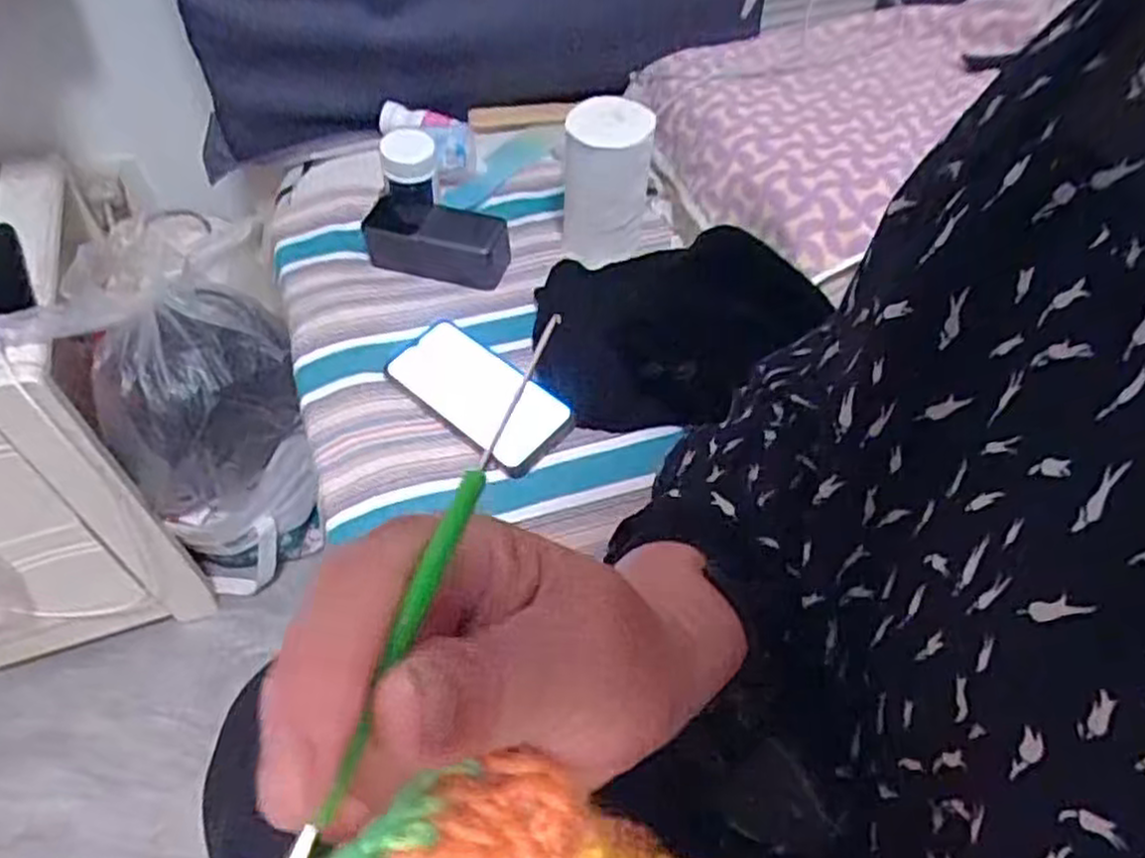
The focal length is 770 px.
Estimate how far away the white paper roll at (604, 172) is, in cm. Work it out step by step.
Endpoints: (609, 95), (607, 264)
Physical size ≈ 16.8 cm
Apparent size = sqrt((609 - 607)^2 + (264 - 95)^2) = 169 px
Distance from the camera = focal length * physical size / apparent size = 770 * 16.8 / 169 = 76.5 cm
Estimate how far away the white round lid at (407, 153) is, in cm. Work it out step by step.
Endpoints: (379, 156), (436, 156)
Physical size ≈ 5.8 cm
Apparent size = 436 - 379 = 57 px
Distance from the camera = focal length * physical size / apparent size = 770 * 5.8 / 57 = 78.4 cm
